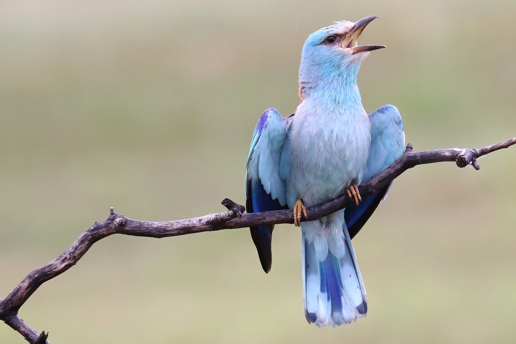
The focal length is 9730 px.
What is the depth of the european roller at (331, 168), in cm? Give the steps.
Endpoints: (375, 15), (306, 319)
Physical size ≈ 27.3 cm
Size in pixels = √((375 − 306)² + (319 − 15)²) = 312 px
Distance = focal length × physical size / size in pixels = 9730 × 27.3 / 312 = 851.4 cm
